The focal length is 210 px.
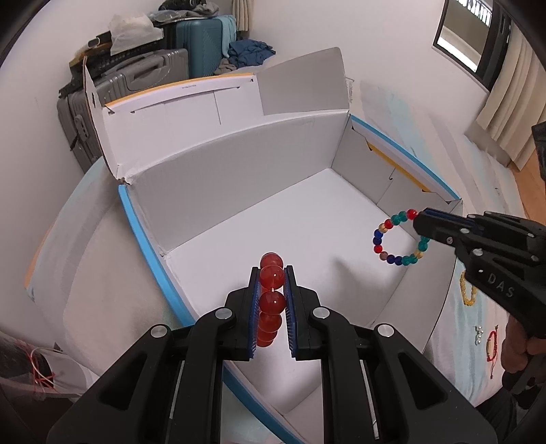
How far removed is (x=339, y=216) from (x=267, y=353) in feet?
0.72

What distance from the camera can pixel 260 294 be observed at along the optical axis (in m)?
0.11

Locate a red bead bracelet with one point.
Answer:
(271,301)

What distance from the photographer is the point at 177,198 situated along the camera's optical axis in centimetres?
19.0

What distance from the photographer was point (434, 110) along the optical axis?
823 millimetres

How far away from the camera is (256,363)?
0.567ft

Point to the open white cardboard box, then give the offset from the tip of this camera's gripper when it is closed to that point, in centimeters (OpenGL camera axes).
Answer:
(239, 191), offset (-3.9, 7.5, -12.1)

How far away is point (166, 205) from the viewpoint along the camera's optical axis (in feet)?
0.60

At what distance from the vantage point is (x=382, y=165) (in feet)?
0.97

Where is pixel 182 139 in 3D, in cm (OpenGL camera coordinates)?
(-17.1, 16.3, -35.6)

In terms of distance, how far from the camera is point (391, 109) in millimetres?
723

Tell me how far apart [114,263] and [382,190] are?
0.41 metres

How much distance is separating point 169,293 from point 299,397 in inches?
6.70

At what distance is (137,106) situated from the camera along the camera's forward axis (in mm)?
273

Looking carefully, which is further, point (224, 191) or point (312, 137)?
point (312, 137)

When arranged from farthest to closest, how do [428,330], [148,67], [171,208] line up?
[148,67] → [171,208] → [428,330]

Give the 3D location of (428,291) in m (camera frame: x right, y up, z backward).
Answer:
(0.145, -0.062, -0.145)

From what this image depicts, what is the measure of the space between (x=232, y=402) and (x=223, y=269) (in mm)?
151

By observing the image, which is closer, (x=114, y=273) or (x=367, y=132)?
(x=114, y=273)
